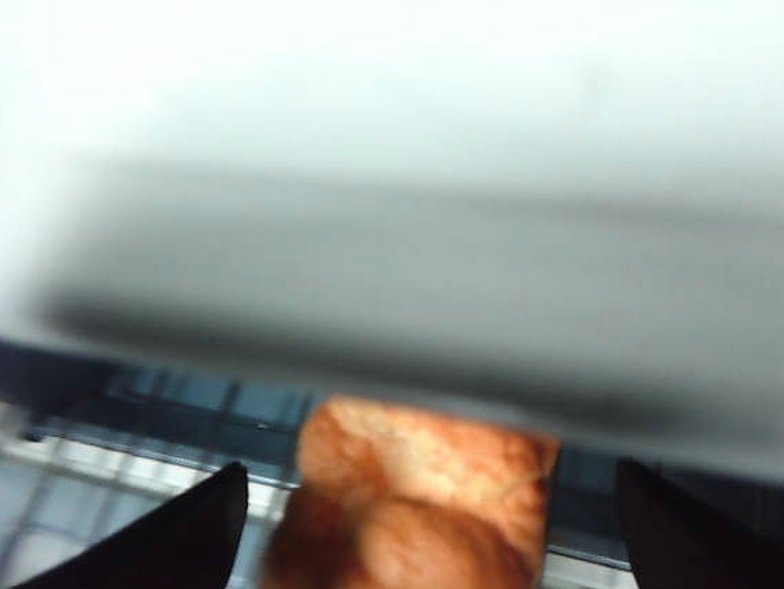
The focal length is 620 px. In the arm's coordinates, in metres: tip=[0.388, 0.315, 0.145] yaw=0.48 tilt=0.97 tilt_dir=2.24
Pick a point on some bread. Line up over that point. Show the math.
Bread: pixel (402, 560)
Going straight down, the gripper lands at: (435, 480)
Error right in the picture ≈ -0.003 m
Error up in the picture ≈ -0.017 m
Picture right, in the arm's axes = (cos(yaw), sin(yaw)) = (cos(0.48), sin(0.48)) = (0.887, 0.462)
Picture up, in the arm's axes = (-sin(yaw), cos(yaw)) = (-0.462, 0.887)
Move = error right * picture right + error up * picture up = -0.003 * (0.887, 0.462) + (-0.017) * (-0.462, 0.887) = (0.005, -0.016) m
Target = tip + move = (0.388, 0.315) + (0.005, -0.016) = (0.393, 0.299) m
Distance to move = sqrt(0.005^2 + (-0.016)^2) = 0.017 m
Lined up before moving (within 0.02 m)? 0.017 < 0.02, so yes
